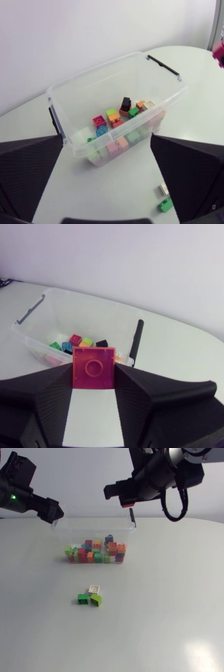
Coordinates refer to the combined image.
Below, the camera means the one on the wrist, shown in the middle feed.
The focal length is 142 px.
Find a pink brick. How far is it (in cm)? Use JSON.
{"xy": [93, 366], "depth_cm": 10.0}
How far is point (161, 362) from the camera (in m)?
0.434
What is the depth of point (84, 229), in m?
0.455
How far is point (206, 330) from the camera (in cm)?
55.2
